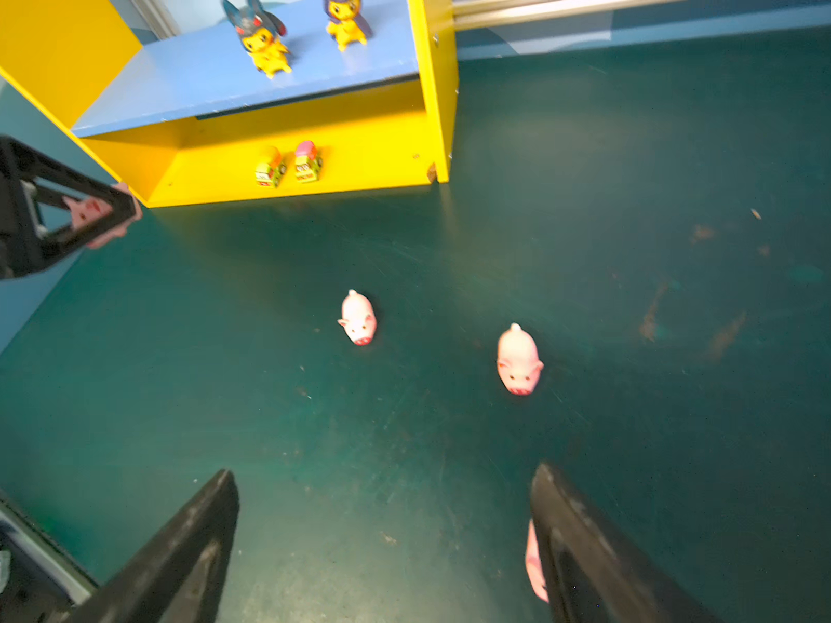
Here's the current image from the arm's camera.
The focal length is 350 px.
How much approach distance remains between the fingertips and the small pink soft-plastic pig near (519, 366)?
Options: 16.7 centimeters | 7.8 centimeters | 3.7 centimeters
16.7 centimeters
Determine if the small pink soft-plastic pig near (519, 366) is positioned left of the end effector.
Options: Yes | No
No
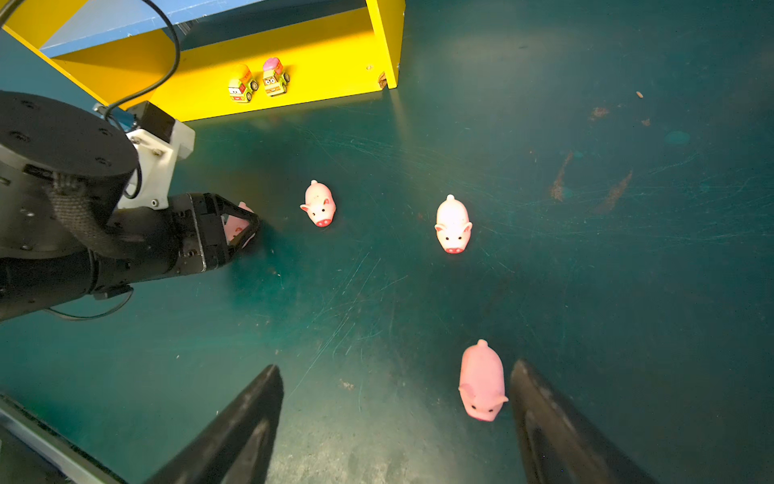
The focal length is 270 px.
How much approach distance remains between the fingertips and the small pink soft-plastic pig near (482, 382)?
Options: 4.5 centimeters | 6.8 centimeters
6.8 centimeters
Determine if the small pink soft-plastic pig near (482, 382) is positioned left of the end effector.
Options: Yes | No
No
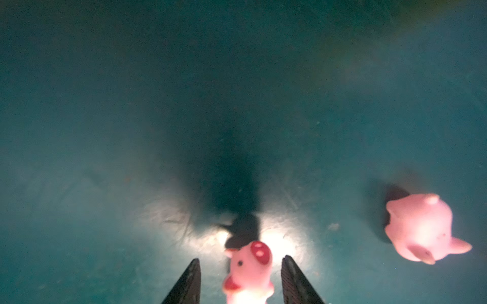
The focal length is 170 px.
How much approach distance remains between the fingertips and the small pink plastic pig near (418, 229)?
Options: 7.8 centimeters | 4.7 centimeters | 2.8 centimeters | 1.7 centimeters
1.7 centimeters
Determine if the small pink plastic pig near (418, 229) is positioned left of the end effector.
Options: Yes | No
No
